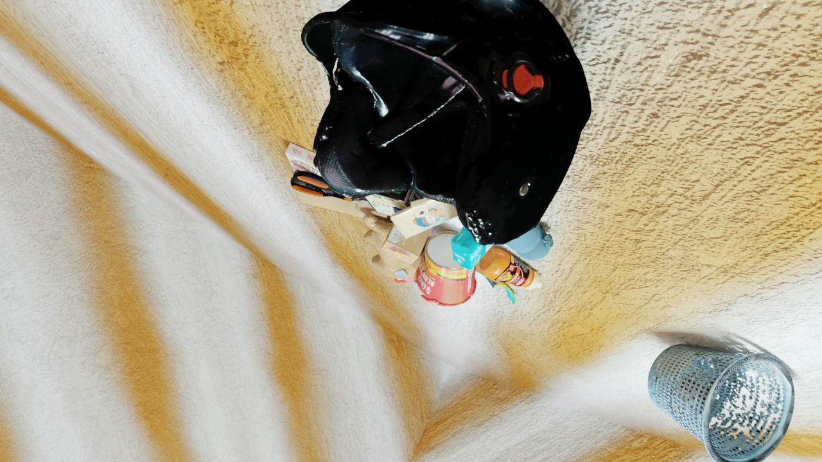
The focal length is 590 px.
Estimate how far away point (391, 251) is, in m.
1.36
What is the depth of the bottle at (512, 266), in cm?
123.9
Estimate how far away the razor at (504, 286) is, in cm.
145.9
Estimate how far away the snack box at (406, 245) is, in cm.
125.9
